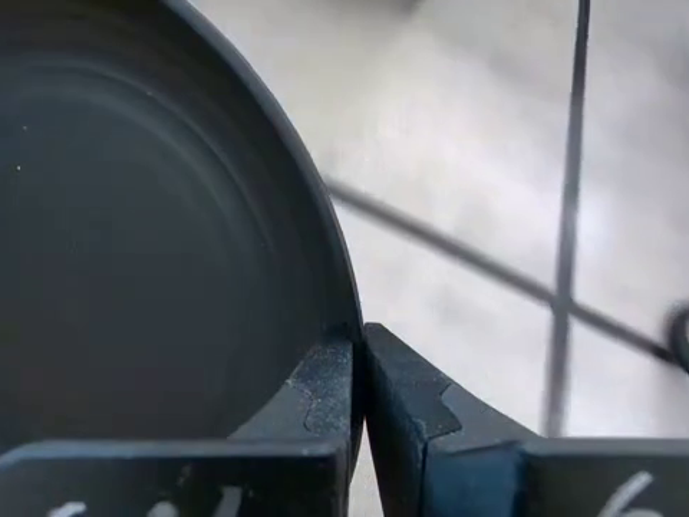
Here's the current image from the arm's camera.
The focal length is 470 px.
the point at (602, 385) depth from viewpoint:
158.3 centimetres
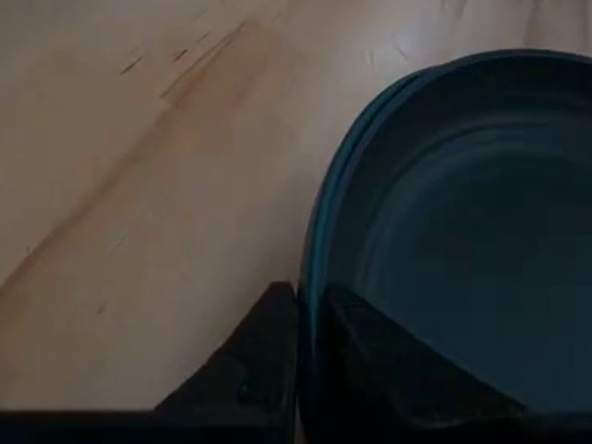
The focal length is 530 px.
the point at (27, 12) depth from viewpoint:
18.8 centimetres
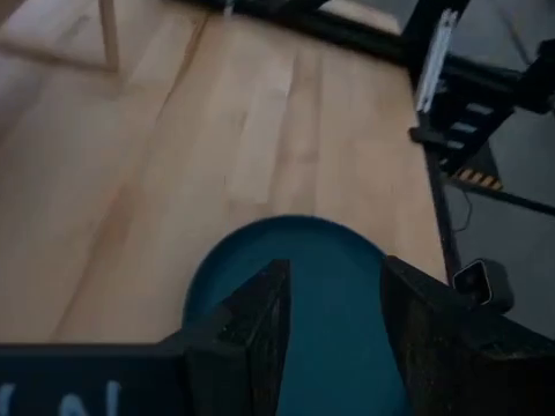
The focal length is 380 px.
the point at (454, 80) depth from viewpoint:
63.8 centimetres
